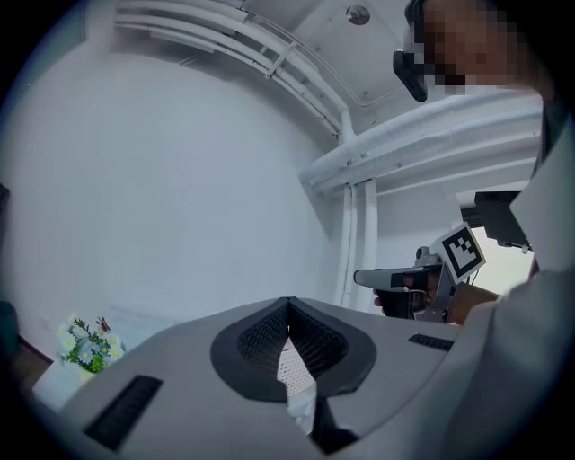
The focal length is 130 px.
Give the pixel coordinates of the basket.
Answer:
(296, 368)

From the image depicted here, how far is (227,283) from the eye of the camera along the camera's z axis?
761mm

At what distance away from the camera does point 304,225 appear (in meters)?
1.194

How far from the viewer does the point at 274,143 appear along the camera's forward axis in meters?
1.090

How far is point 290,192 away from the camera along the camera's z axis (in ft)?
3.747

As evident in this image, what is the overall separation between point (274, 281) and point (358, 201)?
941 mm

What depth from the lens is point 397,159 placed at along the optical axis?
70.9cm

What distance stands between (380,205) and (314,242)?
2.276ft

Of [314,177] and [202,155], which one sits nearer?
[202,155]

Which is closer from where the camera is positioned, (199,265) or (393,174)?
(199,265)

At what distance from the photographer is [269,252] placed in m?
0.961

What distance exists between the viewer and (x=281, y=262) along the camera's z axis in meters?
1.013

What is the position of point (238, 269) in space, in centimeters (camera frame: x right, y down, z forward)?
(-31.4, 24.9, 81.3)

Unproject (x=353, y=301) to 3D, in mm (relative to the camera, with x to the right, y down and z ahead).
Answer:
(446, 484, 815)

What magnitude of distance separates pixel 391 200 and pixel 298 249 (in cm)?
91.0

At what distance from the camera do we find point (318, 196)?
1.371m

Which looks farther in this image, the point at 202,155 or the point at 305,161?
the point at 305,161

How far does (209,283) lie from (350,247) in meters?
0.978
